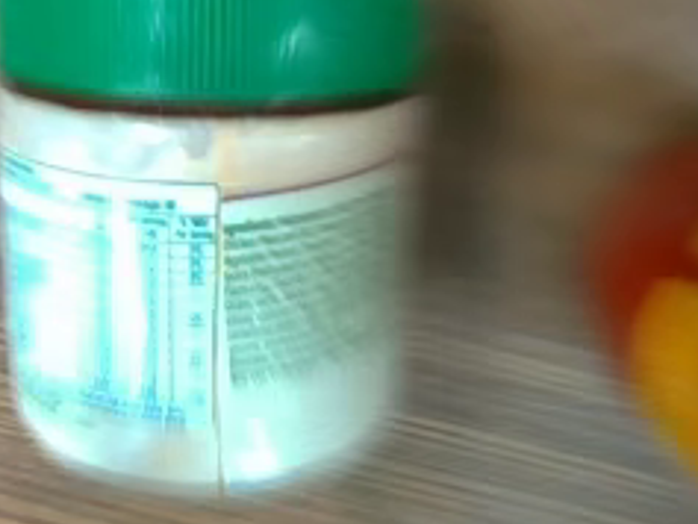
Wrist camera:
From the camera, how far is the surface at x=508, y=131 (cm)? approx. 20.1 centimetres
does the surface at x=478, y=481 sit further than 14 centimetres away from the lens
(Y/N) Y
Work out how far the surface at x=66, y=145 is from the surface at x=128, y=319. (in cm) approx. 2.6 centimetres
